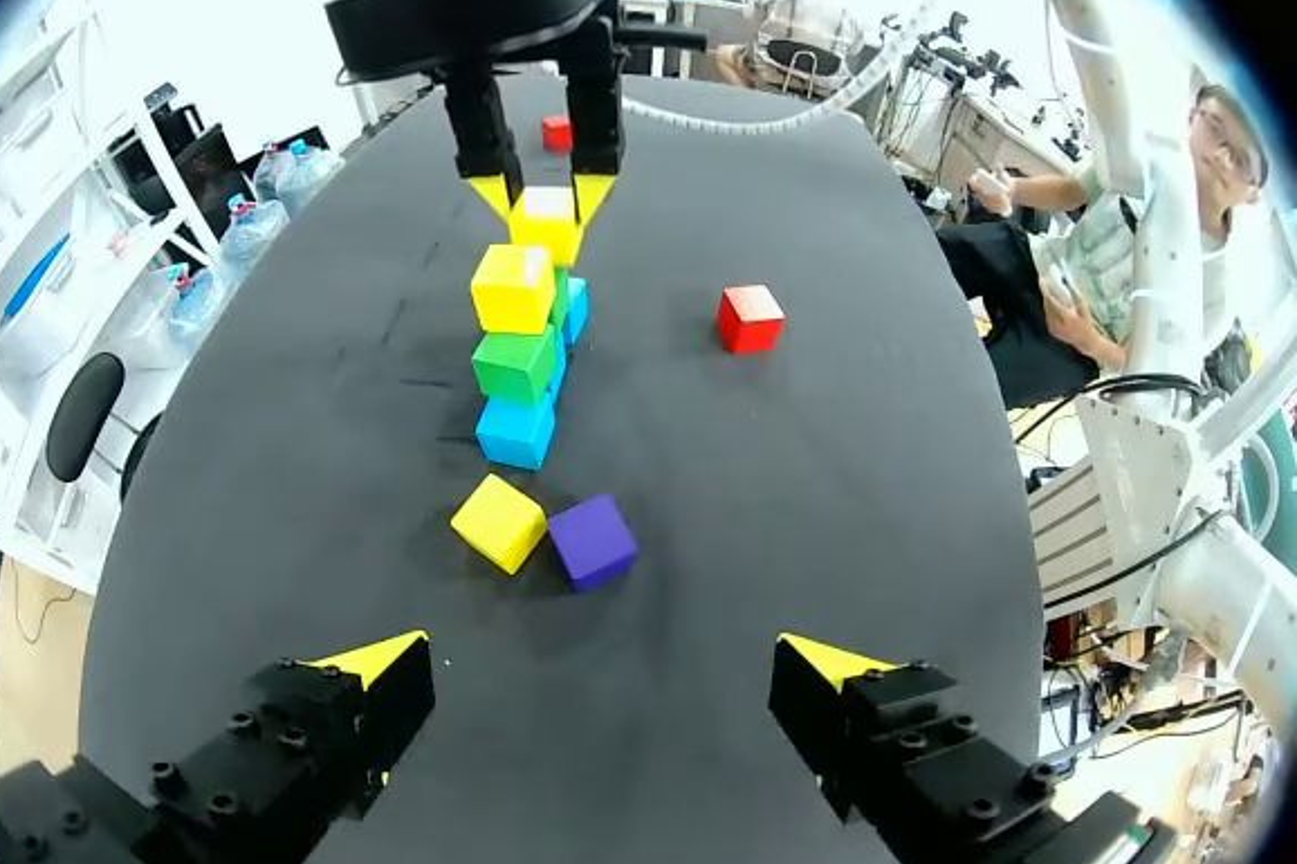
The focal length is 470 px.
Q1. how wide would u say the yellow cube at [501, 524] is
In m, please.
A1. 0.036 m

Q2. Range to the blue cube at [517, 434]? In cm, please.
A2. 22.3 cm

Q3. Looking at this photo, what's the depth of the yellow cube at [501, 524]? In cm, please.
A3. 20.3 cm

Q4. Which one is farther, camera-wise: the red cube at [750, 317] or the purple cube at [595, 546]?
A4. the red cube

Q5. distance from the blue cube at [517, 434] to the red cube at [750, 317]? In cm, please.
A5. 14.9 cm

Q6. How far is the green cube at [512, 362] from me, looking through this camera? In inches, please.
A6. 8.1 in

